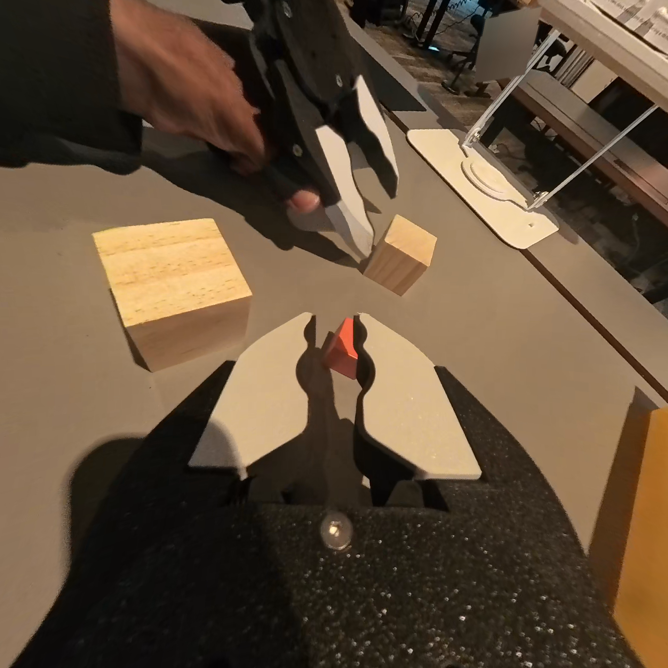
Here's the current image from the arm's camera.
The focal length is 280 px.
Prompt: How far from the camera would you say the spot at (619, 212) is? No need to be exact.
Response: 122cm.

Prompt: What's the range from the camera to the spot at (529, 159)? No need to be exact.
Response: 163cm.

Prompt: Distance, the spot at (619, 212) to the spot at (455, 9)? No need to be exact.
Response: 533cm.

Prompt: The spot at (67, 286) or the spot at (202, 324): which one is nearer the camera?
Response: The spot at (202, 324).

Prompt: Quick one: depth of the spot at (576, 259)? No need to be exact.
Response: 39cm.

